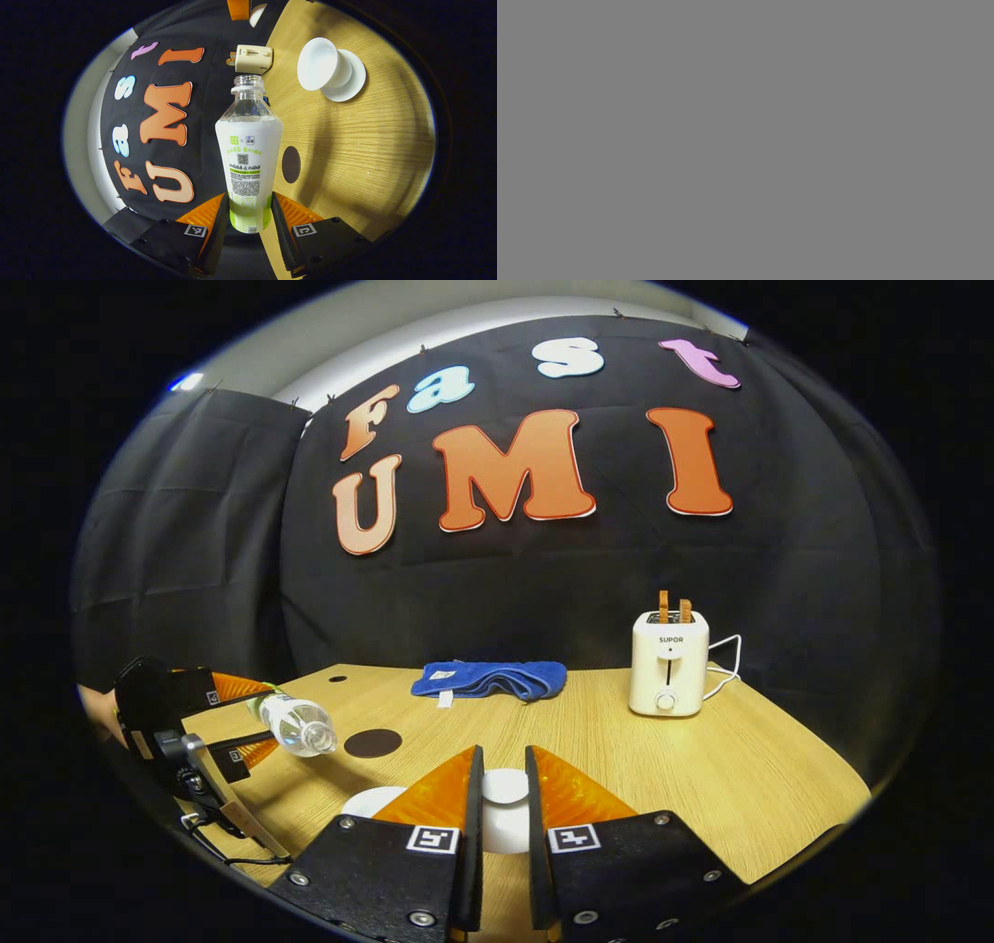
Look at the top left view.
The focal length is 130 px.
From this vantage point, how far off is the dark coaster near (291,164)?
a) 0.29 m
b) 0.57 m
a)
Find the distance between the dark coaster near (291,164) and the point at (241,139).
a) 0.24 m
b) 0.16 m
c) 0.11 m
a)
In this picture, how far from the camera is the point at (232,134)?
a) 0.09 m
b) 0.16 m
a)
The point at (346,109): less than 0.2 m from camera?
a) No
b) Yes
b)
